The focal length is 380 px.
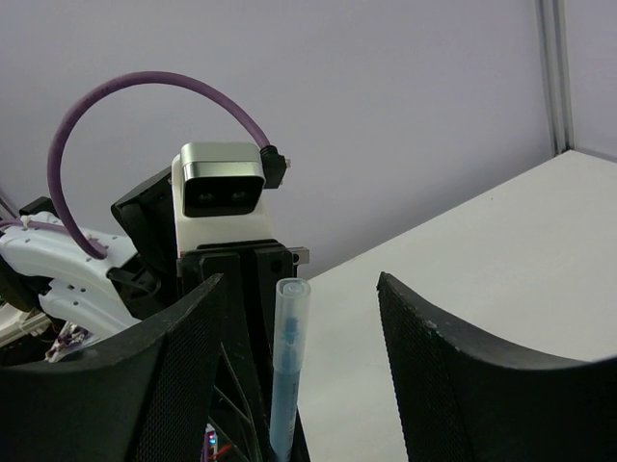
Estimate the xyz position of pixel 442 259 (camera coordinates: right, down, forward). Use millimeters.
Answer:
(234, 47, 649)

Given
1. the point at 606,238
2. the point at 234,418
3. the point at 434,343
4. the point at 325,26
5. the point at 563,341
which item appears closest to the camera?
the point at 434,343

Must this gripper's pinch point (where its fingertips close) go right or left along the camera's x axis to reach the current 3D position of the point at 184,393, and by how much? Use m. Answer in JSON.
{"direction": "left", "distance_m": 0.030}

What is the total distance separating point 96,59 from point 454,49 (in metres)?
0.610

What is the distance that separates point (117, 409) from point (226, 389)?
0.140 metres

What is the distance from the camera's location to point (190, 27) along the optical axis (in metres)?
0.589

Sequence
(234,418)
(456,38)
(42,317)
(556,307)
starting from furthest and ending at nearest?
1. (42,317)
2. (456,38)
3. (556,307)
4. (234,418)

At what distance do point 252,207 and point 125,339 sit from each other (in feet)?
0.458

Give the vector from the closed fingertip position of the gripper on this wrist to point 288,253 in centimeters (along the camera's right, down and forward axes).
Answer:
(-0.8, -0.8, 6.6)

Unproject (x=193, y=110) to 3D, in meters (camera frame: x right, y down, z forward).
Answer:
(-0.194, -0.209, 0.643)

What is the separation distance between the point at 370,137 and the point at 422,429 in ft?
2.218

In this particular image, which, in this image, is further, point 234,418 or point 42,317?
point 42,317

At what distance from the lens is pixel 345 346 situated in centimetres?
58.3

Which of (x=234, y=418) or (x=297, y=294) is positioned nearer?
(x=297, y=294)

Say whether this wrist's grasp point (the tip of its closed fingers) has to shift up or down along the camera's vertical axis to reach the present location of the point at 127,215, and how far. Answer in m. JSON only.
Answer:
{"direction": "up", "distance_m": 0.033}

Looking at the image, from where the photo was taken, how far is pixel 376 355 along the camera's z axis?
1.784ft

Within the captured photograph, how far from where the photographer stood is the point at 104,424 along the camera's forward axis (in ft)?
0.201

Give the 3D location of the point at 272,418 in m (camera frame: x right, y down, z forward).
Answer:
(-0.015, 0.084, 0.168)

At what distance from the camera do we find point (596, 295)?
474 millimetres

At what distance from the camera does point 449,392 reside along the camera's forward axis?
7.7 cm

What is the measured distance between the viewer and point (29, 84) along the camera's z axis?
582 millimetres

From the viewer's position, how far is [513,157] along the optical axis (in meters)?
0.802

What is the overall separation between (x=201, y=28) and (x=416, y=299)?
0.621 metres

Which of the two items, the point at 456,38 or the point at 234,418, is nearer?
the point at 234,418

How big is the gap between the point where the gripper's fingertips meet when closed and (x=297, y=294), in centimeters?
1.5

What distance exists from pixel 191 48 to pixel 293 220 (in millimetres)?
357

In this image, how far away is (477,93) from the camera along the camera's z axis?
0.727m
